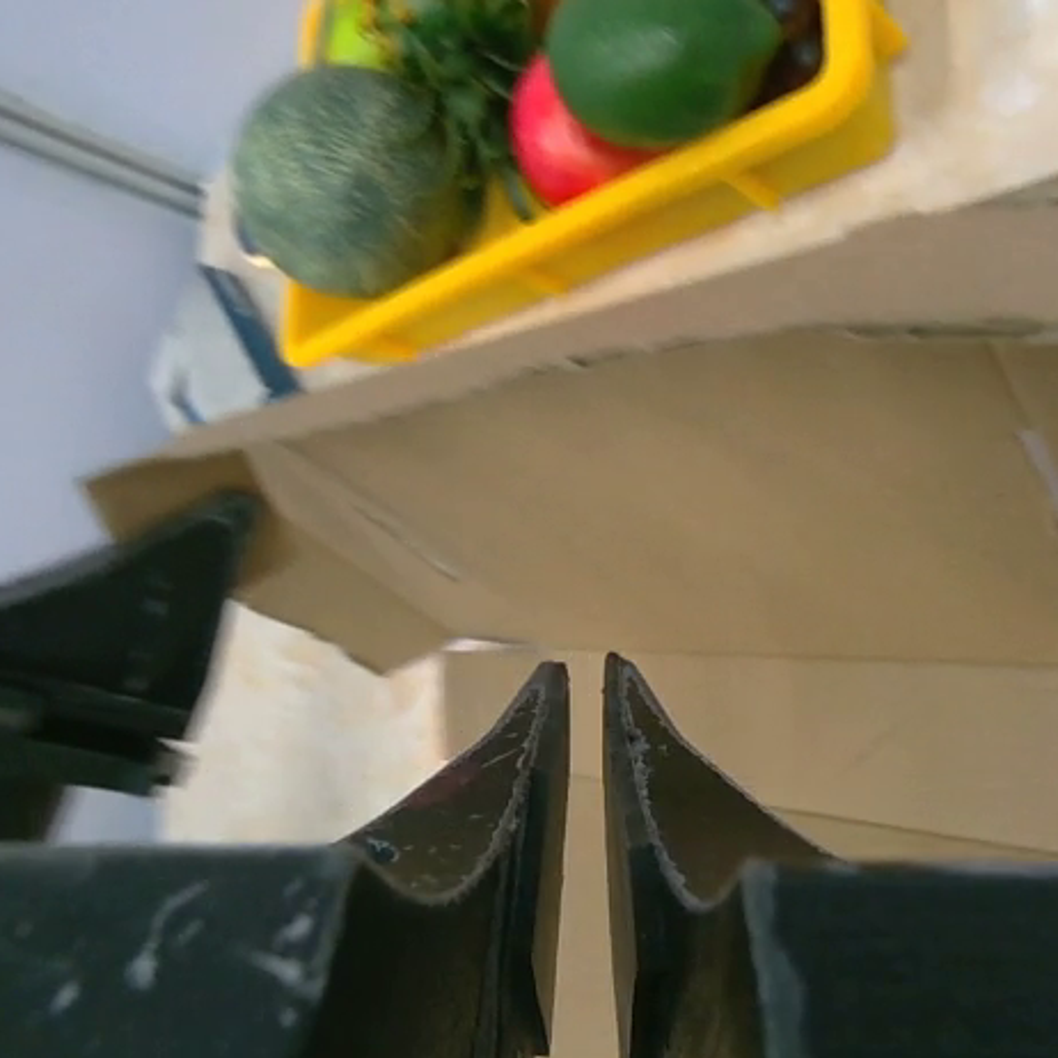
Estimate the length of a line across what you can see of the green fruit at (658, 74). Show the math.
Real size ≈ 7.5 cm
Opposite edges: (553, 74), (761, 74)
Apparent size = 761 - 553 = 208 px
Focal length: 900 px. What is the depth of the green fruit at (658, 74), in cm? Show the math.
Depth = focal length * real size / apparent size = 900 * 7.5 / 208 = 32.5 cm
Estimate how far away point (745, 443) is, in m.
0.226
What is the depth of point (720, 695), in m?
0.365
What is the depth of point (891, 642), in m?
0.305
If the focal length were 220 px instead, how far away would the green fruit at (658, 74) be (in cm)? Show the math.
Depth = focal length * real size / apparent size = 220 * 7.5 / 208 = 7.9 cm
